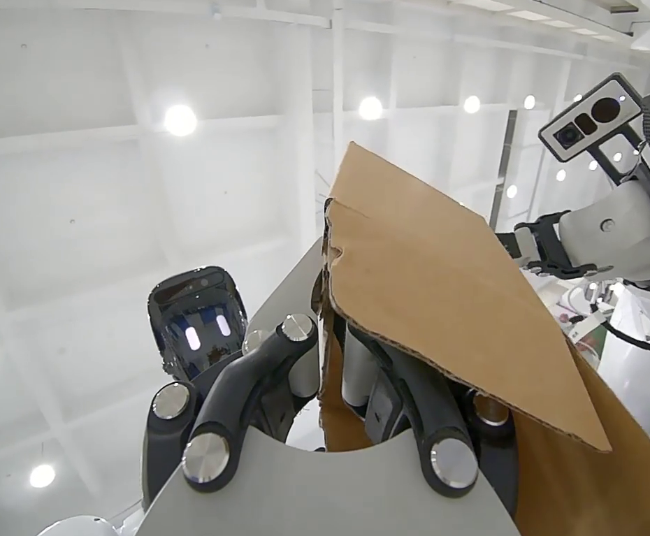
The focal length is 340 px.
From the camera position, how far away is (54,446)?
3569 millimetres

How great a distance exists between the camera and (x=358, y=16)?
9.603 feet

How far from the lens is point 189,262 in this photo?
332.8cm

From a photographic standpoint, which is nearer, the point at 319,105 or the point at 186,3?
the point at 186,3

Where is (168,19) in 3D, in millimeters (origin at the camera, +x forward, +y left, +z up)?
(2386, 1223, 1882)

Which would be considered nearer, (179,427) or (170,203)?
(179,427)

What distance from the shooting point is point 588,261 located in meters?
0.207

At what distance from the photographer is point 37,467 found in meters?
3.542

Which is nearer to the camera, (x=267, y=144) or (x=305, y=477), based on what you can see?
(x=305, y=477)

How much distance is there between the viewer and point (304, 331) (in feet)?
0.290

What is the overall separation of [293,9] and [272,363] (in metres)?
3.427

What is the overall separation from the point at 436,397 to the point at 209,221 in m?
3.390

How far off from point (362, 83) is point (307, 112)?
68.5 cm

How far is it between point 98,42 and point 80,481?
13.800 ft

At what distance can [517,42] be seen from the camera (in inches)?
144.65

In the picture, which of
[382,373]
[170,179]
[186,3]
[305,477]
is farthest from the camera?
[170,179]

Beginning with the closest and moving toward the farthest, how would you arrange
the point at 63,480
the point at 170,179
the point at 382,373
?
1. the point at 382,373
2. the point at 170,179
3. the point at 63,480

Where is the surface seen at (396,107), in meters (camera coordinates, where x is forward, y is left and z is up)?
(3.474, -0.732, 1.734)

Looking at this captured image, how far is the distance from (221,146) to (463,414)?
10.668 ft

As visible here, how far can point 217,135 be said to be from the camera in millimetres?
2911

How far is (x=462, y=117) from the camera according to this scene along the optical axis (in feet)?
12.619

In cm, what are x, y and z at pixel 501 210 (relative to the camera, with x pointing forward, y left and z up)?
(477.0, -255.1, 82.3)

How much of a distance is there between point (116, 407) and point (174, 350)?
3.814 meters
